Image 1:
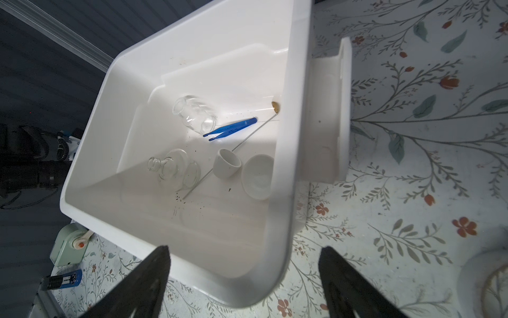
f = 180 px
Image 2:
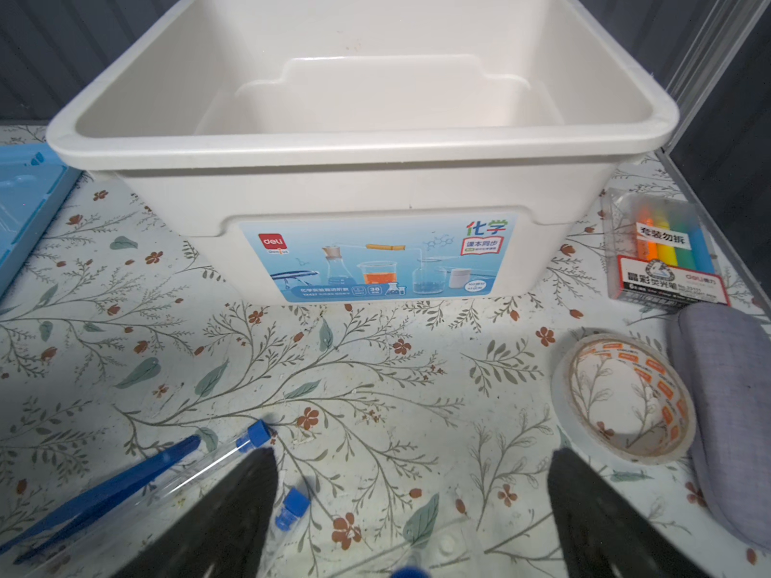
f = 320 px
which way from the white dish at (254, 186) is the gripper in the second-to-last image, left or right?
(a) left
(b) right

a

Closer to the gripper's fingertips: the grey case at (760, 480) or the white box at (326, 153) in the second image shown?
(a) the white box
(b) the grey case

a

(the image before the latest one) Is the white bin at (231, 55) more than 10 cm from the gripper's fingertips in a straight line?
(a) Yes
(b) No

a

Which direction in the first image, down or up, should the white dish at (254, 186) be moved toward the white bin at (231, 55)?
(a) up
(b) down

a

